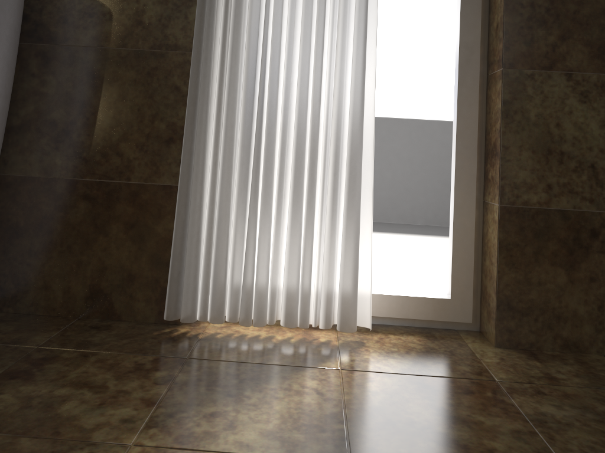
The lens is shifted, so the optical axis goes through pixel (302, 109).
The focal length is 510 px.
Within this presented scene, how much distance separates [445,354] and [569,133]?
2.10 feet

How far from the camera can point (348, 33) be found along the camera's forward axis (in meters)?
1.36

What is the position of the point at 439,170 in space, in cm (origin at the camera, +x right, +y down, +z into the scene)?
(104, 47, 387)

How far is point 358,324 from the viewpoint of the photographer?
1298 mm

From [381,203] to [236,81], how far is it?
2.78m

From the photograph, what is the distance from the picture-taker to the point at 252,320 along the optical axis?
138 cm

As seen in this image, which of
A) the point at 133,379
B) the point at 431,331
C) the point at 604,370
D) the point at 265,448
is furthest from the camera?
the point at 431,331

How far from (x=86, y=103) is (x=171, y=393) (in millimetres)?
765

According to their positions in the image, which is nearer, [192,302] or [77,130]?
[192,302]

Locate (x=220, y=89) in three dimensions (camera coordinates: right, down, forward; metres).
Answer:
(-0.21, -0.05, 1.32)

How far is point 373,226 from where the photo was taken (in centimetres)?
358

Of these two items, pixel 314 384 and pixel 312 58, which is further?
pixel 312 58

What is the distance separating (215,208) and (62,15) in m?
0.68

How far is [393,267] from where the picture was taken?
2286mm

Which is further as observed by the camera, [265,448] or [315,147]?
[315,147]

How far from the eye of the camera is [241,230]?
1.28m

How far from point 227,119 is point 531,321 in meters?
0.92

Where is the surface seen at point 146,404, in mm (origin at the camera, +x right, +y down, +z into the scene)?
(-277, 524, 905)

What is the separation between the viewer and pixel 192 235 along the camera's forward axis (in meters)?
1.27

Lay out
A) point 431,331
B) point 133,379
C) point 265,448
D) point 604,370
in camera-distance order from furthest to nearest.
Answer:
point 431,331 → point 604,370 → point 133,379 → point 265,448

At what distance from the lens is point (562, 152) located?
52.1 inches

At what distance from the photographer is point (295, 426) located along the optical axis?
0.86 meters

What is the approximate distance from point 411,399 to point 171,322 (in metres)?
0.64
